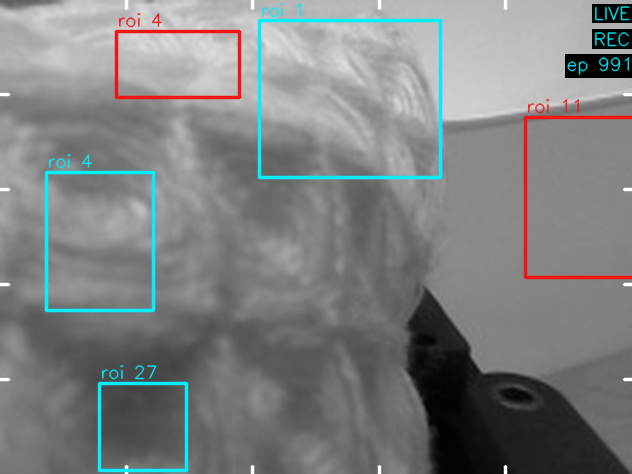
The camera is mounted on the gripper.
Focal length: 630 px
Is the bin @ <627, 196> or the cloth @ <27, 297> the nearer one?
The cloth

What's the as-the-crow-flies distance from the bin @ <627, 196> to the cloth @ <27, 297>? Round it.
24 centimetres

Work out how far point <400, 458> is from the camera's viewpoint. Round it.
7 centimetres

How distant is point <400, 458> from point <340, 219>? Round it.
3 centimetres

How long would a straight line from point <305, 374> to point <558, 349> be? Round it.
26 centimetres

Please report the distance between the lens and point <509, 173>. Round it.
21 centimetres

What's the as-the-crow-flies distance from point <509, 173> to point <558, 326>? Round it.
10 centimetres

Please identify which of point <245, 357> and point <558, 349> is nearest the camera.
Point <245, 357>

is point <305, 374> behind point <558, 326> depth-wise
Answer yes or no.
No

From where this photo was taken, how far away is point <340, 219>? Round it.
7 centimetres

